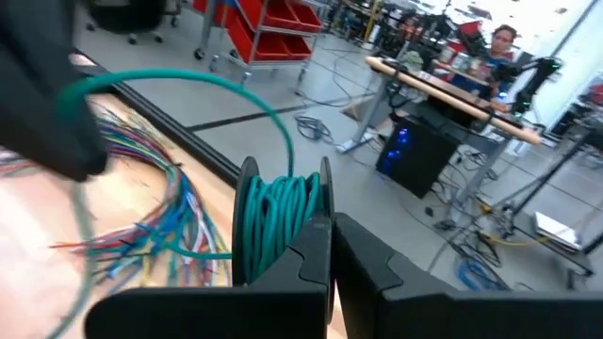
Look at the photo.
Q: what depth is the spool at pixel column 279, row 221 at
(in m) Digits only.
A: 0.11
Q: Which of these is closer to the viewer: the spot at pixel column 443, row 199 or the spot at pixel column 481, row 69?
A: spot at pixel column 481, row 69
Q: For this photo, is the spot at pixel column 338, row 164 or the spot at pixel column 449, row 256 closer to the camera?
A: spot at pixel column 449, row 256
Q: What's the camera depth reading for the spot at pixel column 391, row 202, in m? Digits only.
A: 2.17
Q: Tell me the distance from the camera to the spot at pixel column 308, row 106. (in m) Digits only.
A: 3.25
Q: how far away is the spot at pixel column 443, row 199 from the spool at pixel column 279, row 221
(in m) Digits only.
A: 2.64
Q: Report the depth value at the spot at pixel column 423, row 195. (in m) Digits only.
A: 2.40
